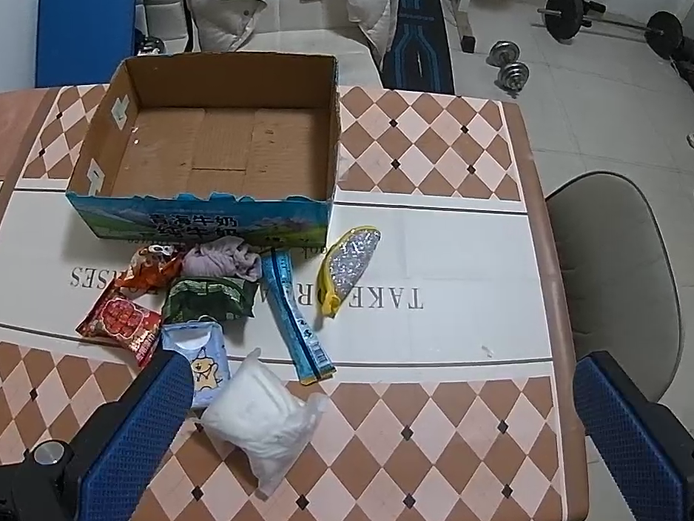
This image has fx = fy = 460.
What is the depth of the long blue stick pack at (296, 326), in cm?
52.4
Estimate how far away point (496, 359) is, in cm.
52.1
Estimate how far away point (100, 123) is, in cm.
51.2
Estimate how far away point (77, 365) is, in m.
0.437
